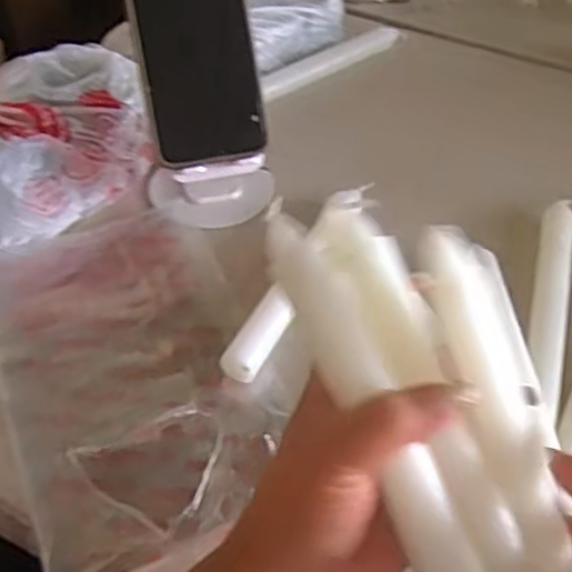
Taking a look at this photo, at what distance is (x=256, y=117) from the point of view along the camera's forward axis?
55.6 cm

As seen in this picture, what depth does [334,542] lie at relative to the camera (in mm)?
293

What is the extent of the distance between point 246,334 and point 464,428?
0.208 meters

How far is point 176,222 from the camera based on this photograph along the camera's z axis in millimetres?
591

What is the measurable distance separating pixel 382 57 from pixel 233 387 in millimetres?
421

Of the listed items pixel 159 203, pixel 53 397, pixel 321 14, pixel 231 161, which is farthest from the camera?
pixel 321 14

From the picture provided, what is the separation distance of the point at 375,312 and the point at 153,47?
12.30 inches

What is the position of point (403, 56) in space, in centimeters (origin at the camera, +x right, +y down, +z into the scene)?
(11.8, -23.0, 77.0)

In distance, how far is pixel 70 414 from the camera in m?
0.467

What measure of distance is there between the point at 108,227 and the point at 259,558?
1.139 feet

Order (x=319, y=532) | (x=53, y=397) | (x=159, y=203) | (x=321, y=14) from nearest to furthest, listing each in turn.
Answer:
(x=319, y=532)
(x=53, y=397)
(x=159, y=203)
(x=321, y=14)

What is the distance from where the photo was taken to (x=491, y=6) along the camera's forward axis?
84.8 centimetres

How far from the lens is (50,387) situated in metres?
0.481

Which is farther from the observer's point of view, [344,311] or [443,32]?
[443,32]

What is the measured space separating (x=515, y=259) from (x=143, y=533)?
30.6cm

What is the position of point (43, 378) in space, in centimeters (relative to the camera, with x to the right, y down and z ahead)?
(-14.9, 5.6, 48.6)

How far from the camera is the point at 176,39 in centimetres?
53.8

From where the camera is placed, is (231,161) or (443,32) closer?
(231,161)

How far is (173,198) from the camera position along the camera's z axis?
608 millimetres

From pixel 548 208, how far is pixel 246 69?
0.817ft

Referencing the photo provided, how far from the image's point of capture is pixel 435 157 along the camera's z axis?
2.152 feet

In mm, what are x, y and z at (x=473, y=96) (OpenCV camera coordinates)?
(176, -178, 722)

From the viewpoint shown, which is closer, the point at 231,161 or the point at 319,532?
the point at 319,532
